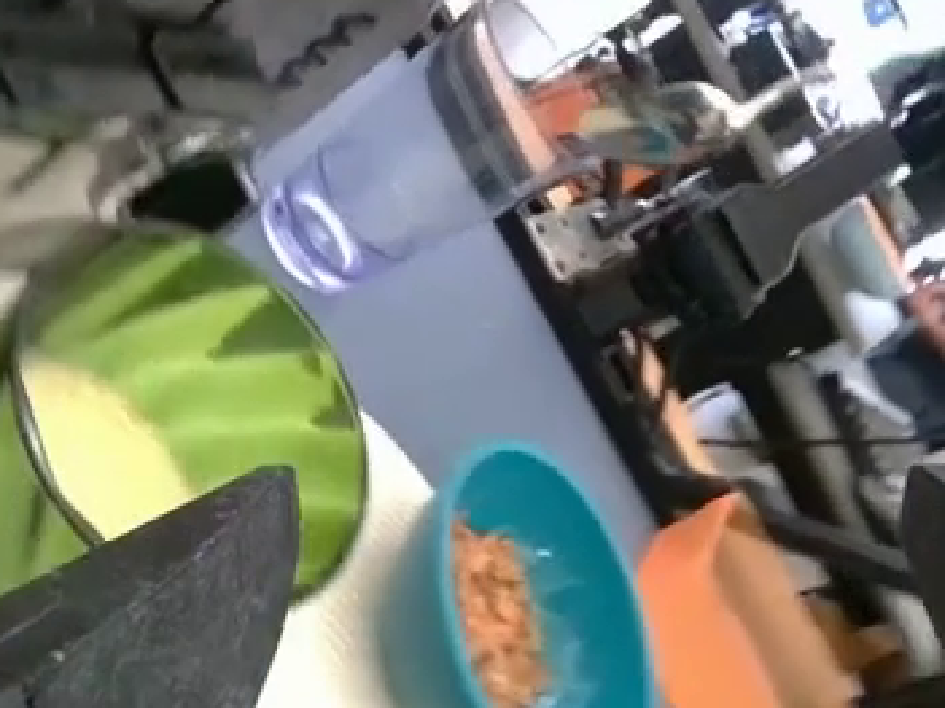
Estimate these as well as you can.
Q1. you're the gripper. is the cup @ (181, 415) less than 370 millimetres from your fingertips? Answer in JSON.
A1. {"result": true}

